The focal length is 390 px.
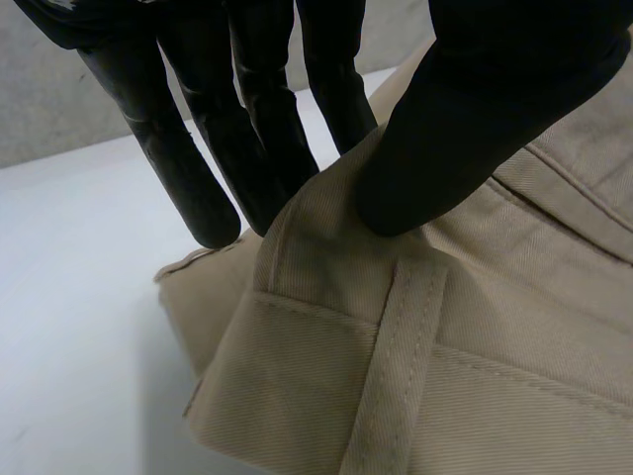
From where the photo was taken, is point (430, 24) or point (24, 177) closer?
point (24, 177)

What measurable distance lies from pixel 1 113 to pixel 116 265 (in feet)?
1.548

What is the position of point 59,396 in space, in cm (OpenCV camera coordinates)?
(-12.4, 7.5, 18.4)

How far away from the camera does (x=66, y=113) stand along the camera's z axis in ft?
1.958

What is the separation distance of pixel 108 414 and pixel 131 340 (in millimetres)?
44

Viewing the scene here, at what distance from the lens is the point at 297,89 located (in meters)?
0.743

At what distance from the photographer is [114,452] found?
0.158 m

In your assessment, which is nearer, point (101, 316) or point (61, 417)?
point (61, 417)

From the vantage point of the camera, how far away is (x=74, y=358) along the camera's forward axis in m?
0.204

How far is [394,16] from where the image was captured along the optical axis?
2.513ft

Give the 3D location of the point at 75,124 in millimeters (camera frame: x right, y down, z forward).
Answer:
(-382, -184, 608)

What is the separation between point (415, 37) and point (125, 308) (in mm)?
807

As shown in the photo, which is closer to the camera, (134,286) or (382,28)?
(134,286)

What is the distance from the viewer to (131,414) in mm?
171

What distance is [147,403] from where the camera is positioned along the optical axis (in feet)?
0.574

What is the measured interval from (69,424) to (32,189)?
404 millimetres

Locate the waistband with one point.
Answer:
(302, 371)

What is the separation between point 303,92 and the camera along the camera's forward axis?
0.733 m
